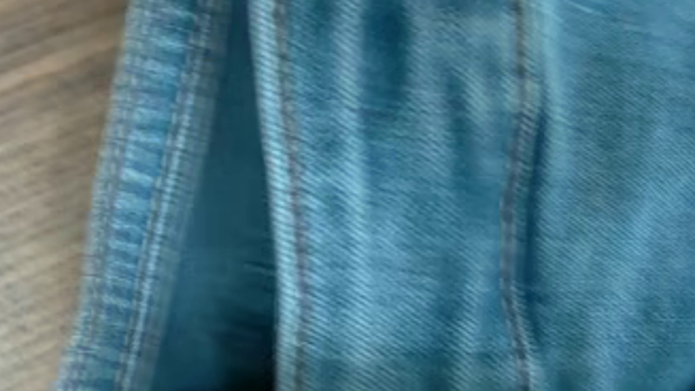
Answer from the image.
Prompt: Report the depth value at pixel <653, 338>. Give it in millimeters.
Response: About 111 mm

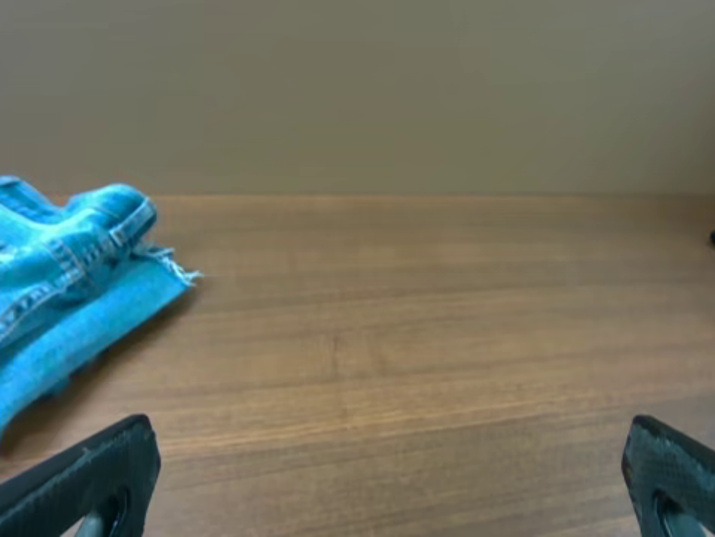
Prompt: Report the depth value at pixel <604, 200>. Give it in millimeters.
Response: About 679 mm

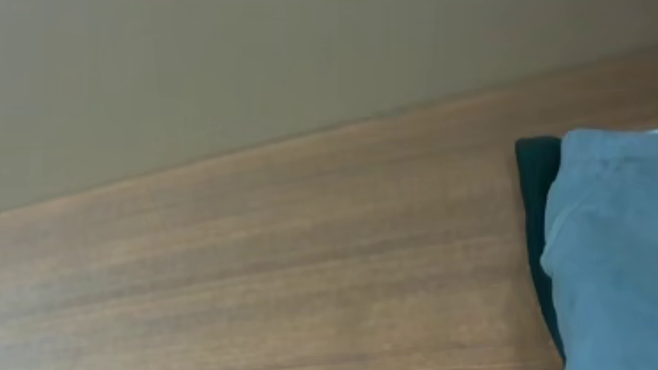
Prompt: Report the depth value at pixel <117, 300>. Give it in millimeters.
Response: About 448 mm

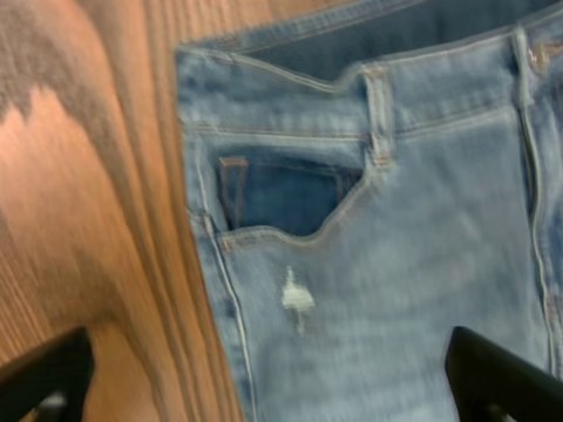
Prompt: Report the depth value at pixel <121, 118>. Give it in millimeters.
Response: About 195 mm

